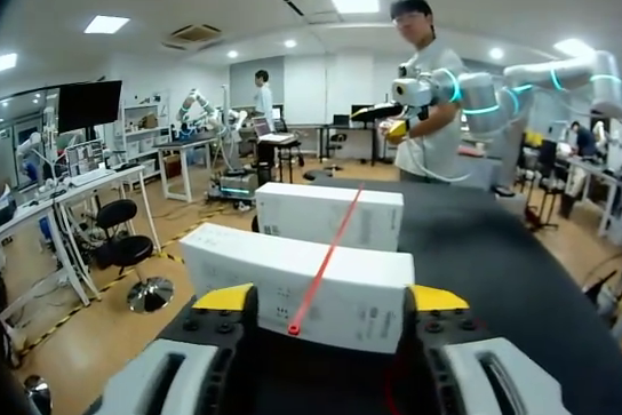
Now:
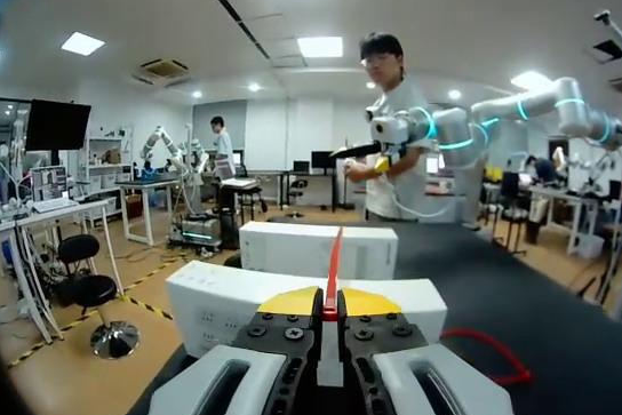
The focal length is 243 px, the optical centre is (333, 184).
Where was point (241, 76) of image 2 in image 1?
[276, 33]
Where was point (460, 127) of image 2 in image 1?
[485, 92]
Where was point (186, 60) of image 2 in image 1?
[217, 24]
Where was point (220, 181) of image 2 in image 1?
[257, 137]
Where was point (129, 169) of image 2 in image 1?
[167, 131]
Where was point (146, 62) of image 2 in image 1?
[177, 29]
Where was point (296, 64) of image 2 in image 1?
[332, 20]
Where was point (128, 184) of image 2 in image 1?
[166, 146]
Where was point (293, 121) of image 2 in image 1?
[332, 75]
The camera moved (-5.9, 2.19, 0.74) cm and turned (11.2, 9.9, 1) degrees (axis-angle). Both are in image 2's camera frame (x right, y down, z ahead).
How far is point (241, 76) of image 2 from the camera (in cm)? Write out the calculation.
In image 1: (276, 33)
Lens distortion: too large to triangulate
Depth ≈ 381.4 cm
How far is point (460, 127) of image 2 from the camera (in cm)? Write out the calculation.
In image 1: (485, 92)
Lens distortion: too large to triangulate
Depth ≈ 57.5 cm
